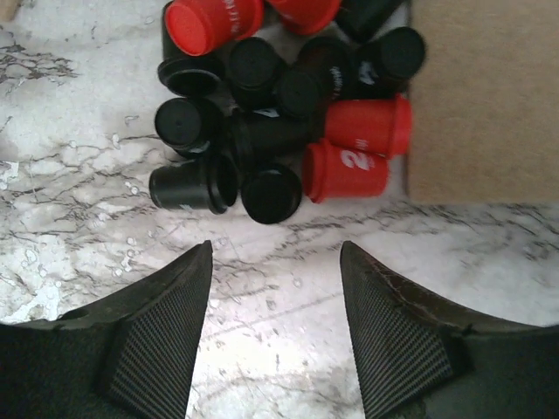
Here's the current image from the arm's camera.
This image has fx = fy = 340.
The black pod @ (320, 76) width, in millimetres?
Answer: Measured across, the black pod @ (320, 76) comes to 29 millimetres.
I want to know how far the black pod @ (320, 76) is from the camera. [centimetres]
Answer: Seen from the camera, the black pod @ (320, 76) lies at a depth of 17 centimetres.
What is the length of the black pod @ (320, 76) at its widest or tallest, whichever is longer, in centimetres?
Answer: A ruler laid along the black pod @ (320, 76) would read about 5 centimetres.
